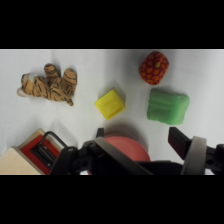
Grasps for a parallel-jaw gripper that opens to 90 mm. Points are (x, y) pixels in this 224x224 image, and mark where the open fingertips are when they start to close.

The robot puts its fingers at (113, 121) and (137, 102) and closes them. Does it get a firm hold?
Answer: No

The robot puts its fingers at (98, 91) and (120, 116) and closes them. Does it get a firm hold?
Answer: Yes

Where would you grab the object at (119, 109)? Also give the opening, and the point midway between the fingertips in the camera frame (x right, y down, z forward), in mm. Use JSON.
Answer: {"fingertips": [[99, 111], [123, 94]], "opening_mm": 81, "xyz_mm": [-4, -27, 317]}

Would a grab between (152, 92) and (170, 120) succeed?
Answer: No

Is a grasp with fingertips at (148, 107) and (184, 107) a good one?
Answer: No

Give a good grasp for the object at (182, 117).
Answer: [[162, 123], [171, 90]]

